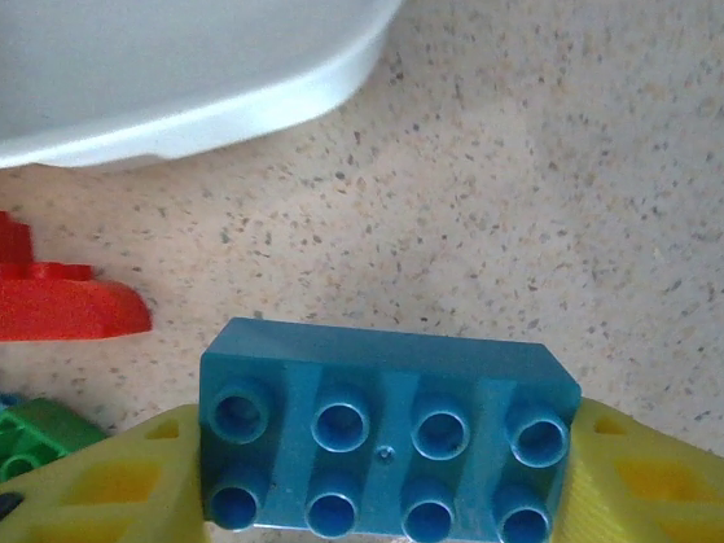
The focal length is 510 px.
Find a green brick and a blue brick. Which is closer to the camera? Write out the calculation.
Green brick: pixel (34, 432), depth ≈ 16.0 cm
Blue brick: pixel (339, 432), depth ≈ 8.1 cm
Depths: 8.1 < 16.0
Closer to the camera: blue brick
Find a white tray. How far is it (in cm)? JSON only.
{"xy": [137, 48], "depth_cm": 19.2}
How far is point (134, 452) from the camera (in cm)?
7.3
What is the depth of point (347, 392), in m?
0.080
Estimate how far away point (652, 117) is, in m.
0.185
